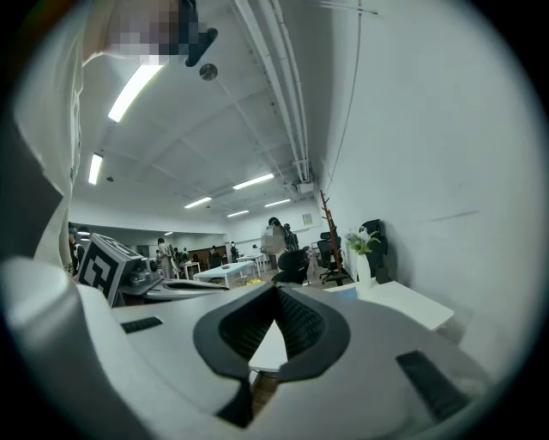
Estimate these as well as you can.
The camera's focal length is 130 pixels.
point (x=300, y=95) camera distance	1.196 m
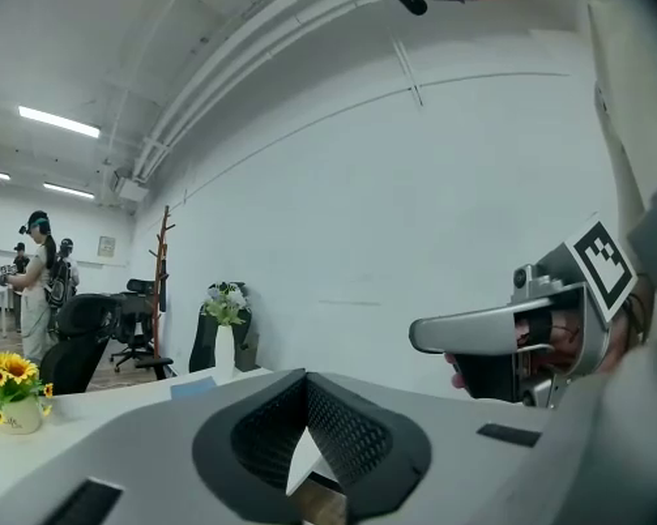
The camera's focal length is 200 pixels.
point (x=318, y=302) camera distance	0.919 m
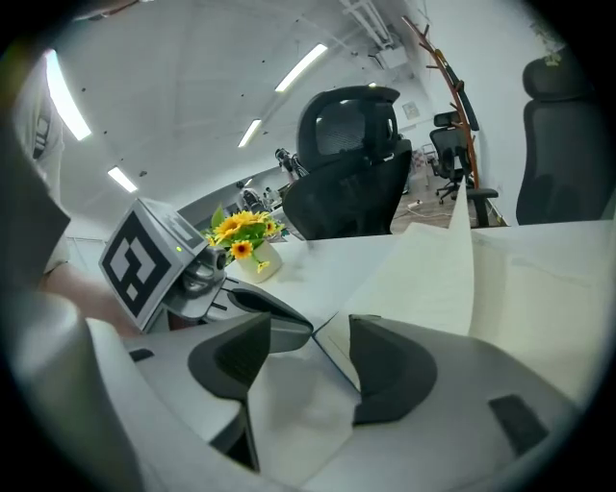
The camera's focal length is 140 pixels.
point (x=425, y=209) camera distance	1.687 m
